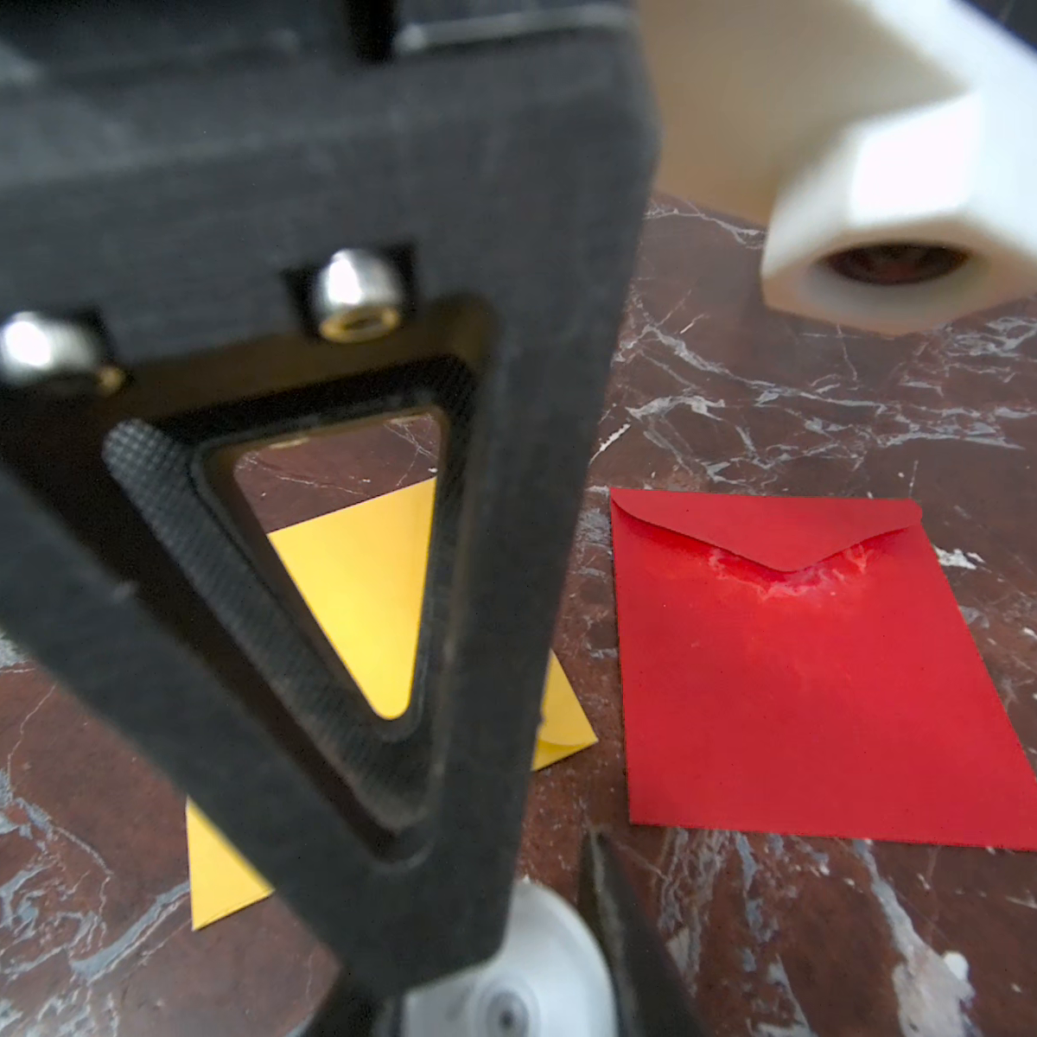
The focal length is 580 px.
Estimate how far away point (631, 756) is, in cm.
16.3
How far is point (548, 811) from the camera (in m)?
0.156
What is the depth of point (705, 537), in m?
0.204
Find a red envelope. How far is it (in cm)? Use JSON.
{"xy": [813, 683], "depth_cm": 17.3}
